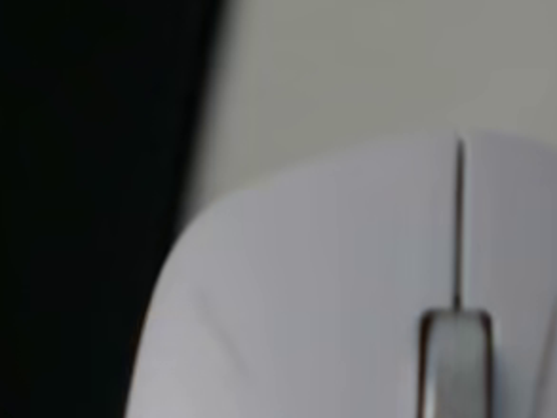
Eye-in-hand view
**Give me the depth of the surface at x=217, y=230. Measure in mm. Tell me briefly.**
The camera sees the surface at x=217, y=230 at a depth of 116 mm.

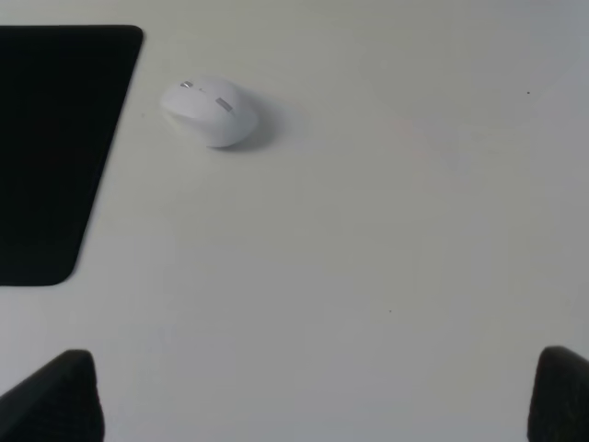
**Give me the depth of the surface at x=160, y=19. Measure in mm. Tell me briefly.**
The camera sees the surface at x=160, y=19 at a depth of 594 mm.

